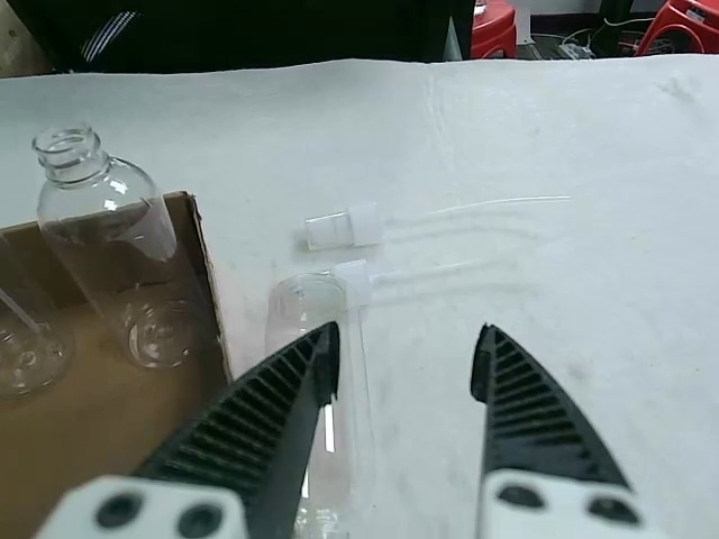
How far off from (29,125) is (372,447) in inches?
13.83

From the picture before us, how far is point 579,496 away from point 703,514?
0.549ft

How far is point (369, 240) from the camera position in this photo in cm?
28.7

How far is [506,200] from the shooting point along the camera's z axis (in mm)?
317

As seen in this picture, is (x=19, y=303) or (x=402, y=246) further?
(x=402, y=246)

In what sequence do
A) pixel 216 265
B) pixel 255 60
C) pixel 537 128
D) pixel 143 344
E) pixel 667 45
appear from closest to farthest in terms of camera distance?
pixel 143 344 < pixel 216 265 < pixel 537 128 < pixel 255 60 < pixel 667 45

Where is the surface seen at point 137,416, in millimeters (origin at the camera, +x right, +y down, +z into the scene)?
(-98, 62, 216)

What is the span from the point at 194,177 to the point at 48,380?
0.153m

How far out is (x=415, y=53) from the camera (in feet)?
1.733

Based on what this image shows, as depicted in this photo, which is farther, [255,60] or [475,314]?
[255,60]

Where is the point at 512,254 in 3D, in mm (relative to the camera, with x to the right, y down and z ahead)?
(82, -9, 285)

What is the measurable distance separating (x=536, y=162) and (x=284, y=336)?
0.694 feet

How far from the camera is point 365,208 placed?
0.291 metres

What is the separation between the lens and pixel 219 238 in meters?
0.291

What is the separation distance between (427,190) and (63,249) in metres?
0.213

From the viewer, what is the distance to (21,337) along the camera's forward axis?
9.27 inches

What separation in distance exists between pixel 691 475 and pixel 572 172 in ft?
0.652

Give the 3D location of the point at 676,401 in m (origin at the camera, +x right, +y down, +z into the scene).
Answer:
(0.137, 0.058, 0.225)

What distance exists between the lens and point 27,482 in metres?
0.198

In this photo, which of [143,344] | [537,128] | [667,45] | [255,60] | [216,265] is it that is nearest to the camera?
[143,344]

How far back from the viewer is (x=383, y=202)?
12.39 inches

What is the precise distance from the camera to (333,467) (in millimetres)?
203

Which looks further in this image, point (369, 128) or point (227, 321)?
point (369, 128)
